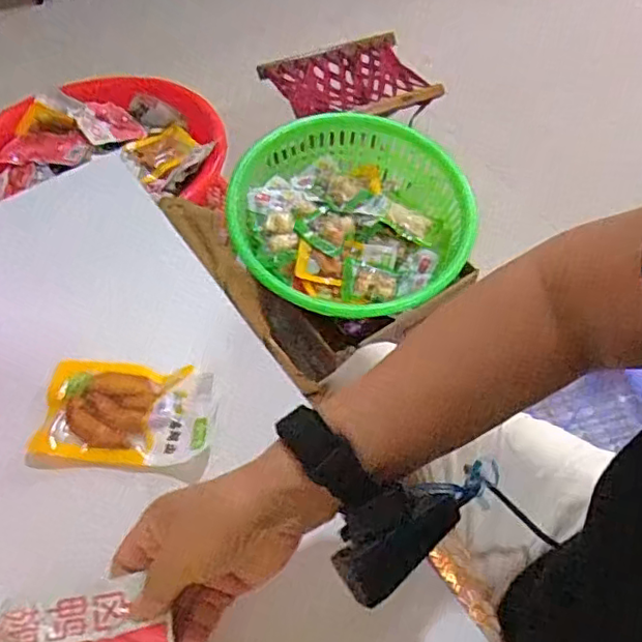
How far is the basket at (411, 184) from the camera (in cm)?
88.2
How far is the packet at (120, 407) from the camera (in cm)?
46.8
